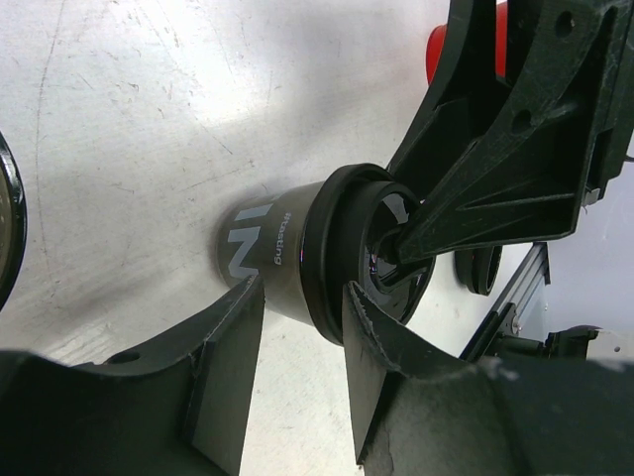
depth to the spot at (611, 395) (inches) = 1.2
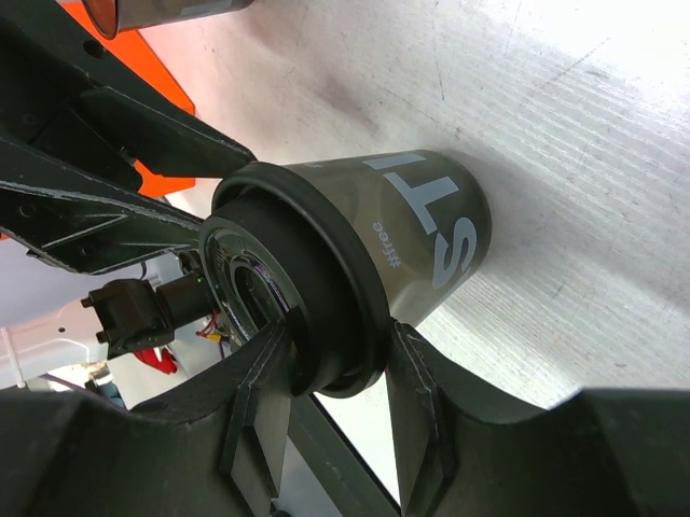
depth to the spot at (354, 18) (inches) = 8.3
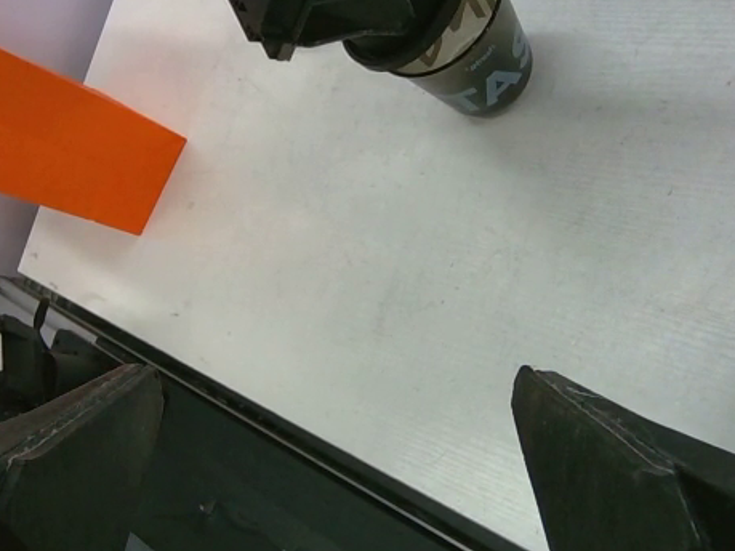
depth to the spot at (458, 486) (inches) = 15.7
